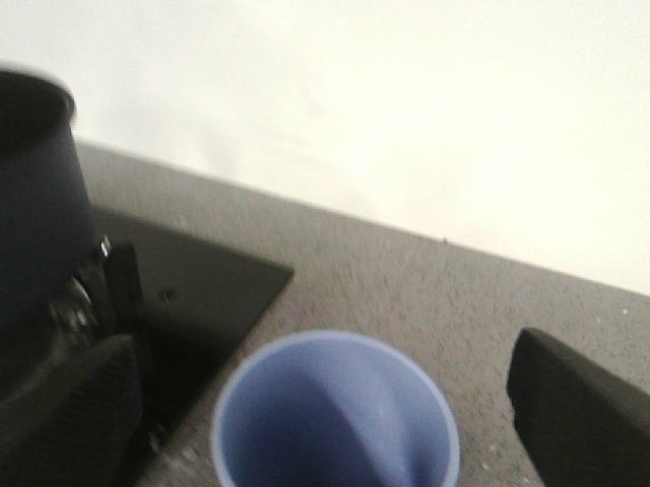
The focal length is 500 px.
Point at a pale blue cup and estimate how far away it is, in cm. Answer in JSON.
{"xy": [326, 408], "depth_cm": 22.5}
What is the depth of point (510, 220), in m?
0.433
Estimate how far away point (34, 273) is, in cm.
24.3
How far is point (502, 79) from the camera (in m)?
0.377
